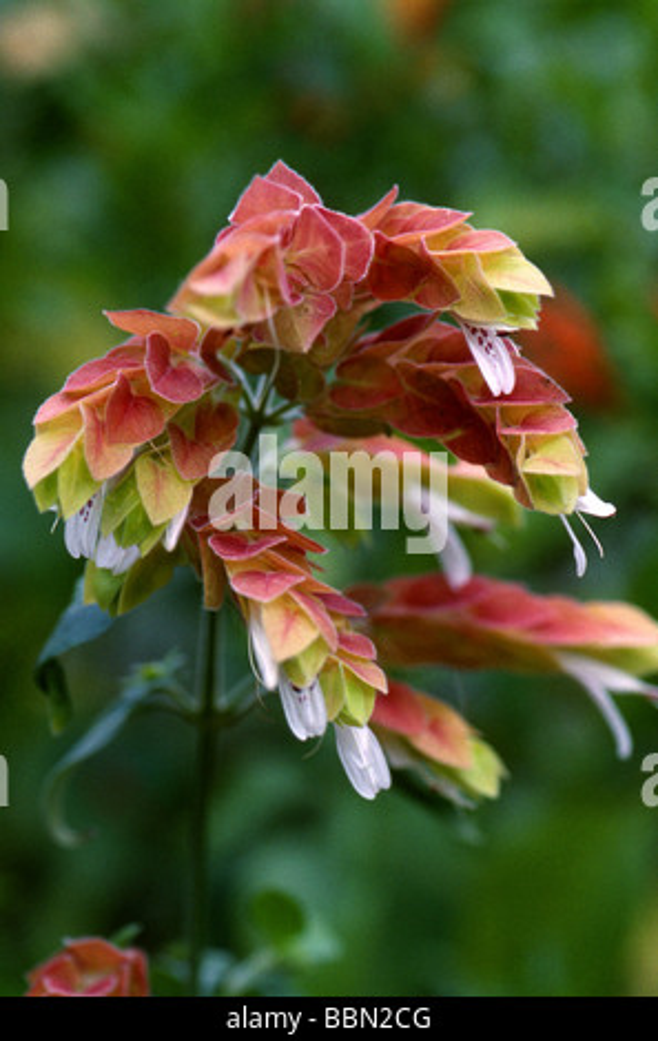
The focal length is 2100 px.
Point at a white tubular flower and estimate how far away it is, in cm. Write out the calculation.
Location: (446, 530)
Opposite edges: (422, 486), (468, 581)
Size in pixels = √((468 - 422)² + (581 - 486)²) = 106 px
Actual size ≈ 2.3 cm
Depth = focal length × actual size / size in pixels = 2100 × 2.3 / 106 = 45.6 cm
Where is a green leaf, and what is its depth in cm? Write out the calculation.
Location: (63, 643)
Opposite edges: (52, 729), (78, 585)
Size in pixels = √((78 - 52)² + (729 - 585)²) = 146 px
Actual size ≈ 2.9 cm
Depth = focal length × actual size / size in pixels = 2100 × 2.9 / 146 = 41.7 cm
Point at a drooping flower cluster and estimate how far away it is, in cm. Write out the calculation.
Location: (295, 625)
Opposite edges: (216, 488), (386, 787)
Size in pixels = √((386 - 216)² + (787 - 488)²) = 344 px
Actual size ≈ 6.1 cm
Depth = focal length × actual size / size in pixels = 2100 × 6.1 / 344 = 37.2 cm
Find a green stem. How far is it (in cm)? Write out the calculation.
Location: (200, 796)
Opposite edges: (196, 995), (209, 614)
Size in pixels = √((209 - 196)² + (995 - 614)²) = 381 px
Actual size ≈ 8.0 cm
Depth = focal length × actual size / size in pixels = 2100 × 8.0 / 381 = 44.1 cm
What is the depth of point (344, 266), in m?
0.373
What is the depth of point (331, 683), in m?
0.371
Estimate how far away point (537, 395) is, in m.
0.385
